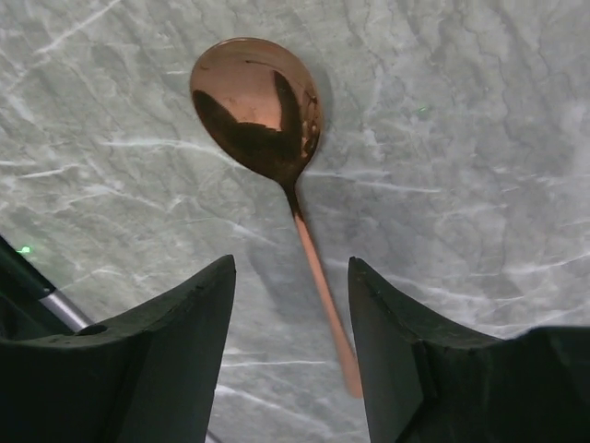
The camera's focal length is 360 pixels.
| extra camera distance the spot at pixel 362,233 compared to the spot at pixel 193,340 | 63 mm |
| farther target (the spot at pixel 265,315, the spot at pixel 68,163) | the spot at pixel 265,315 |
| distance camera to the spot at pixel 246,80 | 107 mm |
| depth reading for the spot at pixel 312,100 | 115 mm |
